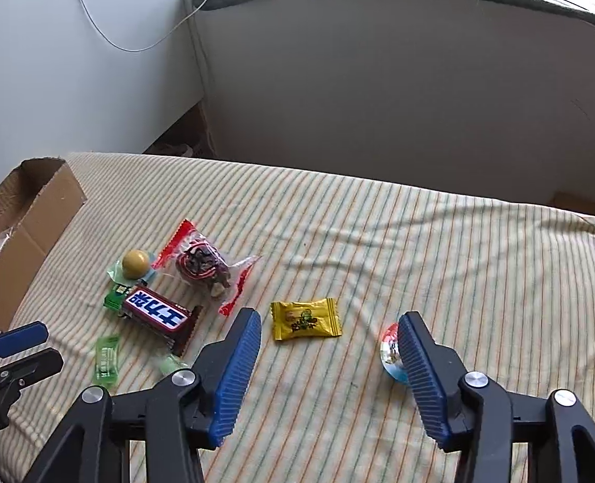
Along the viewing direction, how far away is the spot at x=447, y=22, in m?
0.442
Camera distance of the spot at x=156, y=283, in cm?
26.0
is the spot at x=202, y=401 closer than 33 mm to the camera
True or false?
False
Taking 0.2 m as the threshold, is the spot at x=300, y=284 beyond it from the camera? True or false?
True
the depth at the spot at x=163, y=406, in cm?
6.5
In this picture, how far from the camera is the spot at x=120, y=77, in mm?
524
